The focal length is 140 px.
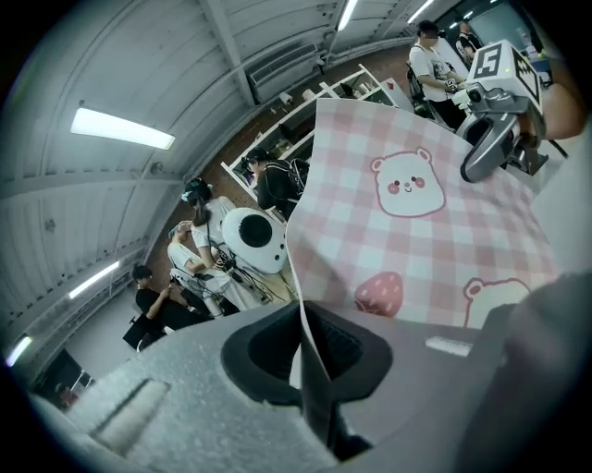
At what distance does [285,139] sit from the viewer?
1856 millimetres

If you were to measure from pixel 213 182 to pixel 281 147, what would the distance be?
1522mm

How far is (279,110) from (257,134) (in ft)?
2.109

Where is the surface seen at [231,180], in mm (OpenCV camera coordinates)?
(-1233, -988, 2385)

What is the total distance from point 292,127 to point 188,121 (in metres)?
1.720

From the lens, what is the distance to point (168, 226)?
97.26 inches

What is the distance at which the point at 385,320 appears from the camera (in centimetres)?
6.1

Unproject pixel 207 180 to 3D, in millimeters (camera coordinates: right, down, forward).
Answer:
(-1744, -1023, 2343)

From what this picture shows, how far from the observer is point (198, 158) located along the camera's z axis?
2160mm

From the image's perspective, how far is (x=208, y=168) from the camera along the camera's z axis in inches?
90.15

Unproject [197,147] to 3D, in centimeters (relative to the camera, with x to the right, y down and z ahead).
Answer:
(-188.3, -162.2, 204.6)

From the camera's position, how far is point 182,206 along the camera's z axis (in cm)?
240.2

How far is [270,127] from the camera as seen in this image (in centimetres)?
219.1

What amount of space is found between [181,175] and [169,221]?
1.060 m

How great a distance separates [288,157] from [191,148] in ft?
5.994

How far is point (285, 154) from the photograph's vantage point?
1768 millimetres

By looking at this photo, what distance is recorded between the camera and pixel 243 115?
2006mm

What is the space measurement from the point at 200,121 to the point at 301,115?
5.393 feet
